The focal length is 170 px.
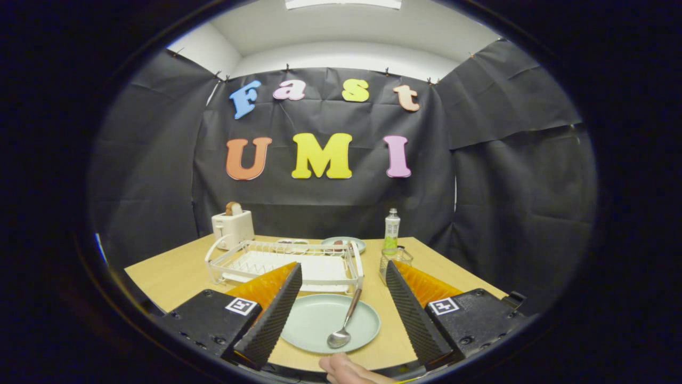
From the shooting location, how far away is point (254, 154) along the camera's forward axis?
892 mm

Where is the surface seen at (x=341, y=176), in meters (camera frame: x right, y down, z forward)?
(-0.022, -0.125, 0.947)

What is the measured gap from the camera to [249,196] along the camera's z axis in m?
0.895

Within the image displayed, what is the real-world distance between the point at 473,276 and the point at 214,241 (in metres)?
1.033

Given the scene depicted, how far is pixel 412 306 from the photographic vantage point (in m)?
0.072

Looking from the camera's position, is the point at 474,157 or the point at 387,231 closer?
the point at 387,231

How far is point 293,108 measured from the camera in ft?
2.969

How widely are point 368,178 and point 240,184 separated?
0.760m

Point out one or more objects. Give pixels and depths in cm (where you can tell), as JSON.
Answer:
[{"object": "white wire dish rack", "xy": [276, 261]}, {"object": "pale green round plate", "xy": [320, 320], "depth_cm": 24.9}, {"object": "wire mesh basket", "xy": [384, 264]}, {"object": "metal spoon", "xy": [345, 323], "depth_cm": 23.4}, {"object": "wooden table", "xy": [176, 275]}]

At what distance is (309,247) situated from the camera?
1.896 feet

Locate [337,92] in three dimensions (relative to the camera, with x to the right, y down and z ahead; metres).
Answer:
(-0.054, -0.783, 0.930)

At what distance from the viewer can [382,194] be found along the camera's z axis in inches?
37.87

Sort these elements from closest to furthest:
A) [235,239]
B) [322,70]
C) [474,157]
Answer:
[235,239]
[474,157]
[322,70]

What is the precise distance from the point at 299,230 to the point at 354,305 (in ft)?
2.281

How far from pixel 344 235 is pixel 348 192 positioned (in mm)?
279

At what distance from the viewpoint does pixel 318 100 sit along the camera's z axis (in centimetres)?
91.9

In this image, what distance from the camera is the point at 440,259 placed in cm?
54.6
